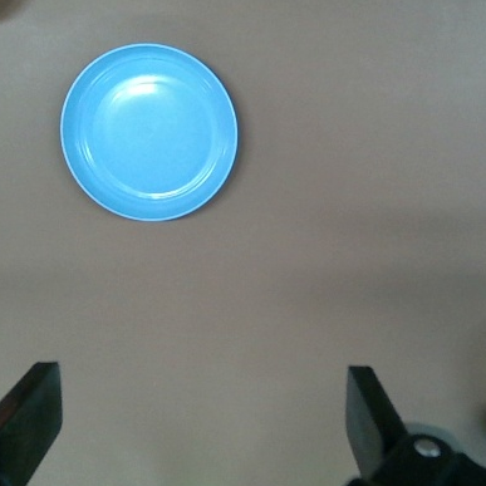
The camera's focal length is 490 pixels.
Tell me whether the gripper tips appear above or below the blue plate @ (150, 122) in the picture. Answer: Below.
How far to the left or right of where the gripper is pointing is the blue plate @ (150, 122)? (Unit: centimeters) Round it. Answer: 9 centimeters to the left.
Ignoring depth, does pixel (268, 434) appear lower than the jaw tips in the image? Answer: Yes.
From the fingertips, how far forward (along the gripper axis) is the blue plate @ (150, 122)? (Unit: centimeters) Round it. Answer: 41 centimeters.
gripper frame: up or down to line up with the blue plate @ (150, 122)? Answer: Up.
